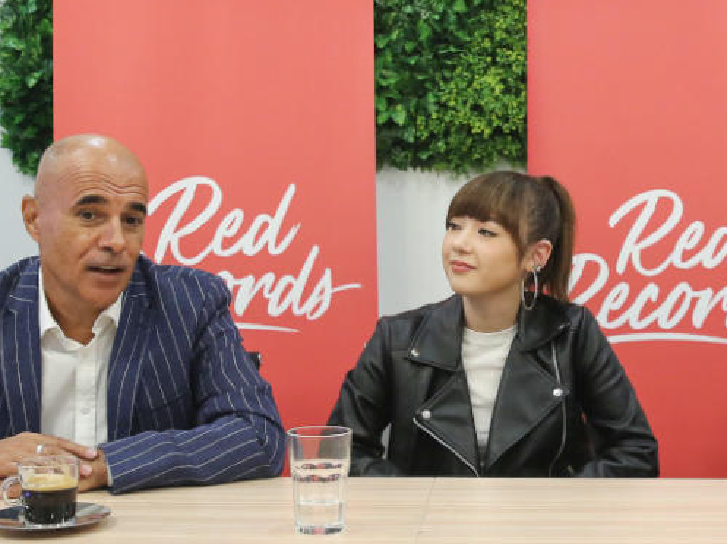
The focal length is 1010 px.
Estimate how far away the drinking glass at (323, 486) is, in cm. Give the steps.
Edge pixels: (319, 425), (319, 535)
True span ~ 14.7 cm
Apparent span = 535 - 425 = 110 px
Distance from the camera = focal length * true span / apparent span = 1010 * 14.7 / 110 = 135.0 cm
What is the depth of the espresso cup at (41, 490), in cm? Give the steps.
Edge pixels: (1, 489), (78, 489)
True span ~ 10.2 cm
Apparent span = 78 - 1 = 77 px
Distance from the camera = focal length * true span / apparent span = 1010 * 10.2 / 77 = 133.8 cm
